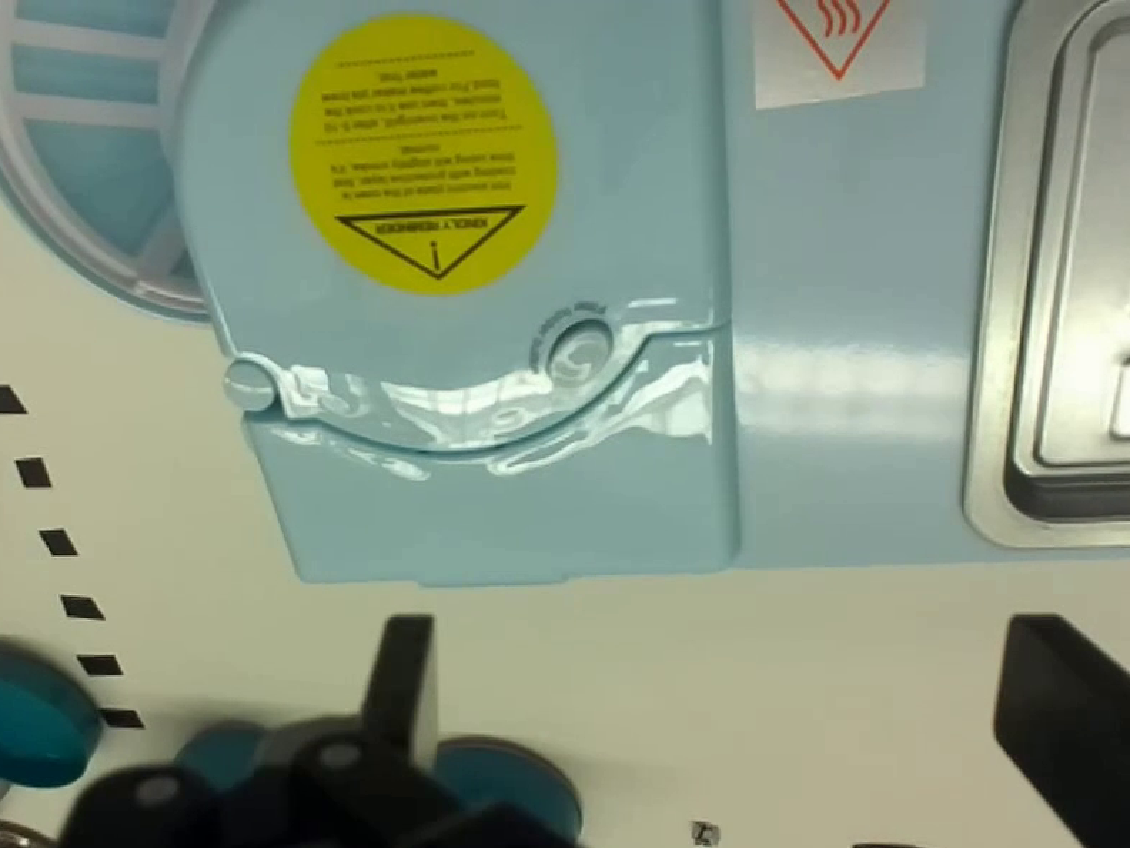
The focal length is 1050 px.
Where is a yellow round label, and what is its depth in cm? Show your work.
Pixel: (420, 123)
Endpoints: (308, 212), (538, 97)
Apparent size = sqrt((538 - 308)^2 + (212 - 97)^2) = 257 px
True size: about 6.4 cm
Distance from the camera = focal length * true size / apparent size = 1050 * 6.4 / 257 = 26.1 cm
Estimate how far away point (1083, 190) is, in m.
0.24
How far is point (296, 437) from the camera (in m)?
0.30
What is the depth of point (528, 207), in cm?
25.1
